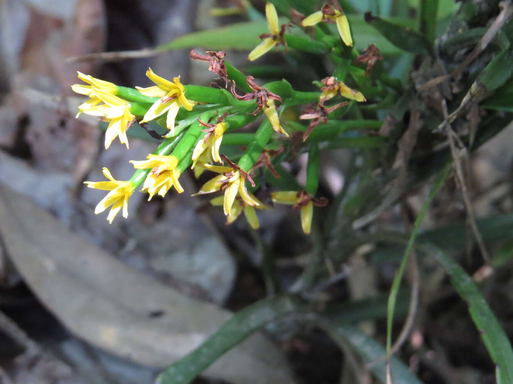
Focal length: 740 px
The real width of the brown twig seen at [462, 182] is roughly 2 millimeters.
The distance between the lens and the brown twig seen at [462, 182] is 226 millimeters.
